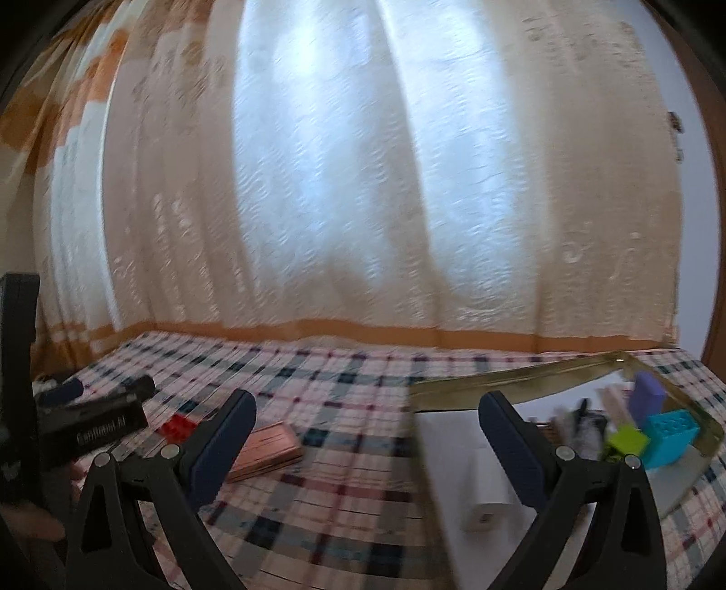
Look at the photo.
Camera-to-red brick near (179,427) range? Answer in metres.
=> 0.208 meters.
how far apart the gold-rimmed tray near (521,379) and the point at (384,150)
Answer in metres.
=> 0.298 meters.
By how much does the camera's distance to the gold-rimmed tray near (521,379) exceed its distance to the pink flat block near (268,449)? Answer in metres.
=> 0.037 meters.
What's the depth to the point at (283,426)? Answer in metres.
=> 0.232 meters.
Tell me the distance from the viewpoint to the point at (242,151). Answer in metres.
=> 0.325 meters.
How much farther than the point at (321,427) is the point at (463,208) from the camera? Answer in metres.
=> 0.062 meters.
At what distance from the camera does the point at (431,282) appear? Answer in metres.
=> 0.365 meters.
